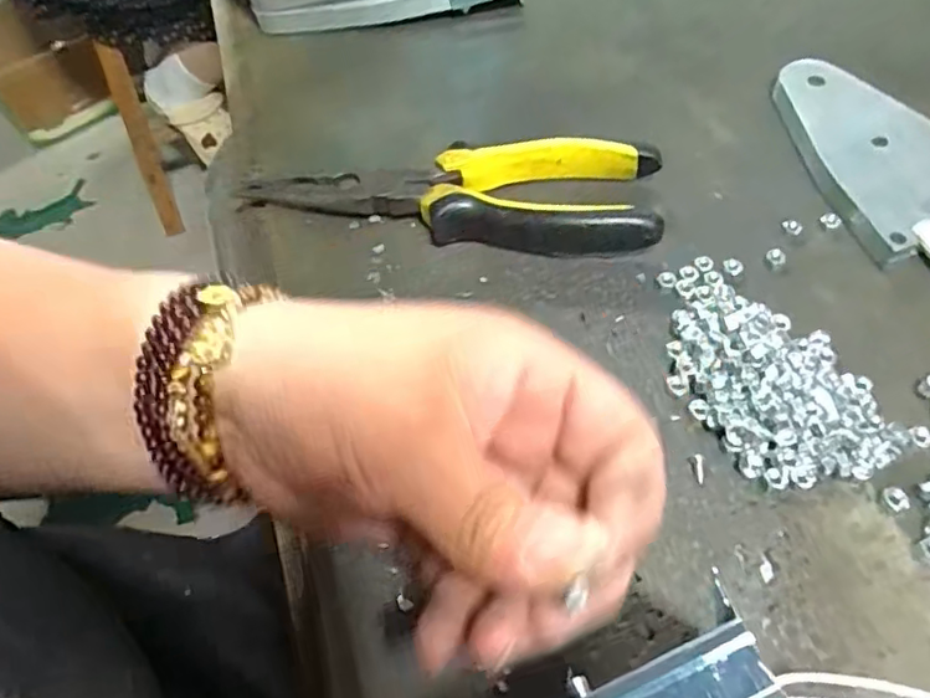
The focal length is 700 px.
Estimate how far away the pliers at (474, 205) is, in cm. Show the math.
Opposite edges: (263, 178), (640, 178)
Real size across the view ≈ 17.2 cm
Size in pixels = 640 - 263 = 377 px
Depth = focal length * real size / size in pixels = 700 * 17.2 / 377 = 31.9 cm
